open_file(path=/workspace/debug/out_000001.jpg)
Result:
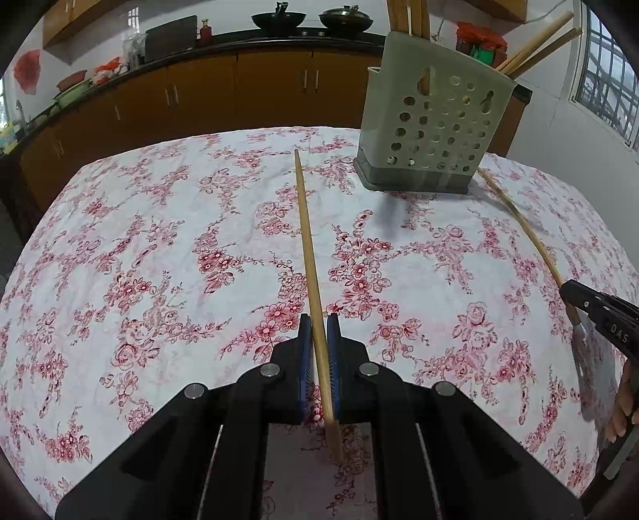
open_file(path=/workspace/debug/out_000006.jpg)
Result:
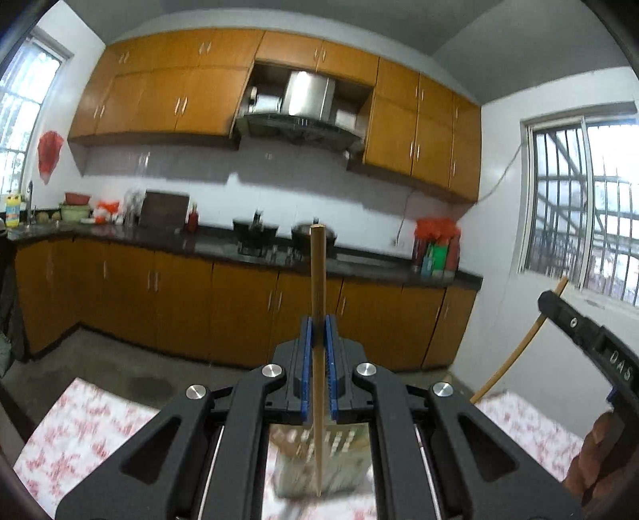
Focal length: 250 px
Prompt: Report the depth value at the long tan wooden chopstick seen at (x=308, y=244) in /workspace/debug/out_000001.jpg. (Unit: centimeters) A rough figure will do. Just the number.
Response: 17

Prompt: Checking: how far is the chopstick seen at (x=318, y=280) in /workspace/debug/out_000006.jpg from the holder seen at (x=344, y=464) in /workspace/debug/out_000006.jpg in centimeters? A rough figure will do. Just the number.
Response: 28

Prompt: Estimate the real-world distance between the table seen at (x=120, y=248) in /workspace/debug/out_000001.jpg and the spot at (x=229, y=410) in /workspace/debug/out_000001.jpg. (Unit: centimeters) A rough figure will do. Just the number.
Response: 18

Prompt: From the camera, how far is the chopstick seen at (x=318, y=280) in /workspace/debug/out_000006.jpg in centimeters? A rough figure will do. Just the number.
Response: 11

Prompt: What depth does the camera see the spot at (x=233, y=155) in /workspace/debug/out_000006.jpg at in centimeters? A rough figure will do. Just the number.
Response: 173

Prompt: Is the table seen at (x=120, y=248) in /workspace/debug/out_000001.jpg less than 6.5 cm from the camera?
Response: No.

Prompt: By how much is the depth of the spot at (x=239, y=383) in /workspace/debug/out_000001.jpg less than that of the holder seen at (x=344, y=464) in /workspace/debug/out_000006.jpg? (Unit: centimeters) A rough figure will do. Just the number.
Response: 16

